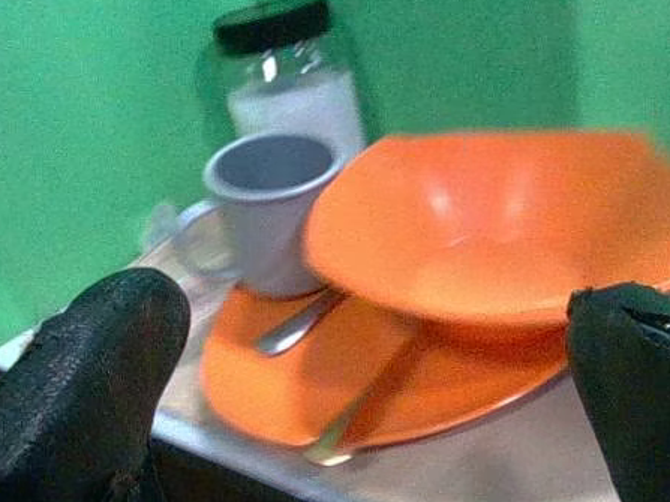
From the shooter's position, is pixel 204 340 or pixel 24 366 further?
pixel 204 340

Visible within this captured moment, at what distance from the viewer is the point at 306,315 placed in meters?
0.34

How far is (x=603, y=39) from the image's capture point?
0.39 m

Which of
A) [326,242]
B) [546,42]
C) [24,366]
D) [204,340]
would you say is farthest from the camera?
[546,42]

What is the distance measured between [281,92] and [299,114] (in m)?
0.02

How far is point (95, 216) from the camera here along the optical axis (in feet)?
1.46

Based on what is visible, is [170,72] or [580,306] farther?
[170,72]

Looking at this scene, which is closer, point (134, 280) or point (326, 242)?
point (134, 280)

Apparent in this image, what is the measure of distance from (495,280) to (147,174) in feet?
0.93

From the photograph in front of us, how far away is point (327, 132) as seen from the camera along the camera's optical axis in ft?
1.53

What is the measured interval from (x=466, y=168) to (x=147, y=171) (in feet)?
0.82

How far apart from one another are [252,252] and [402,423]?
131 millimetres

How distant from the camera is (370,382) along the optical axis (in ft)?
0.93

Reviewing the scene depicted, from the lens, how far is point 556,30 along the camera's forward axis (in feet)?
1.32

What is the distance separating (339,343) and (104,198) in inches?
9.20

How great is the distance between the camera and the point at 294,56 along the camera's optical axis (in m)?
0.44

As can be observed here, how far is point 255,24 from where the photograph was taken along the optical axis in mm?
423

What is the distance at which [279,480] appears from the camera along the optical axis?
26.2 cm

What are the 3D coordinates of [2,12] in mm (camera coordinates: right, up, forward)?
(-211, 151, 381)

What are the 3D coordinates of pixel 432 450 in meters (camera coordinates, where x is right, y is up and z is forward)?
(0.040, -0.083, 0.253)

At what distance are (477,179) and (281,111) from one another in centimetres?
17.0

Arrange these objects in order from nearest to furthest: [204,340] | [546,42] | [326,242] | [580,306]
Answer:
[580,306]
[326,242]
[204,340]
[546,42]

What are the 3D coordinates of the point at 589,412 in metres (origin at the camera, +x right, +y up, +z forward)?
(0.038, -0.024, 0.092)
